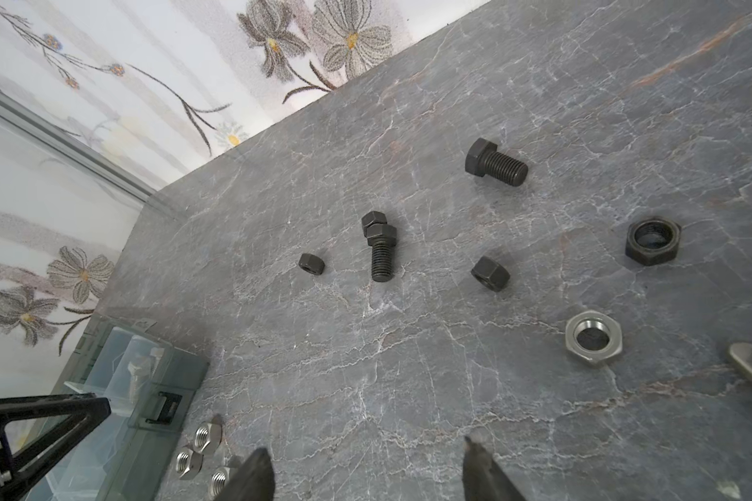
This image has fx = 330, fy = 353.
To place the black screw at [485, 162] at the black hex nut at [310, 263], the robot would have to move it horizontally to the left in the image.
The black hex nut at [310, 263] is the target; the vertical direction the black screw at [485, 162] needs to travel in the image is down.
